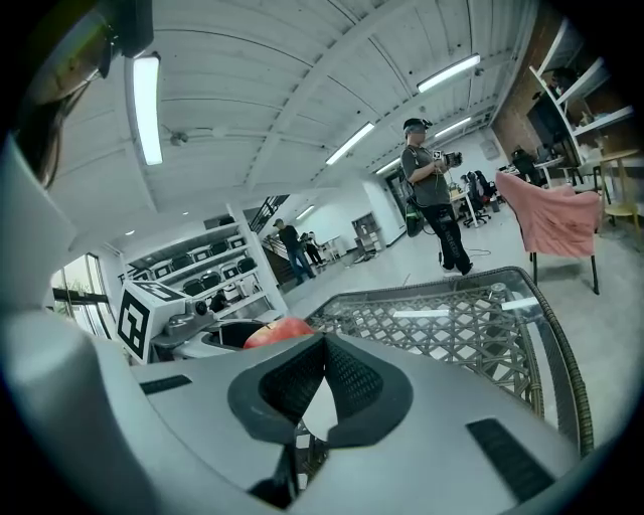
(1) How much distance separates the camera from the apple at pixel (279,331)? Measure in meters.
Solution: 0.127 m
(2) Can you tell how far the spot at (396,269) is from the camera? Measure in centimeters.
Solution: 261.6 cm
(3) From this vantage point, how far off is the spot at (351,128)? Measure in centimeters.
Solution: 260.3 cm
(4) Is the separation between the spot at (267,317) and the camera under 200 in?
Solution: yep
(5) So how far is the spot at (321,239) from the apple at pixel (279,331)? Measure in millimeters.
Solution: 5221 mm
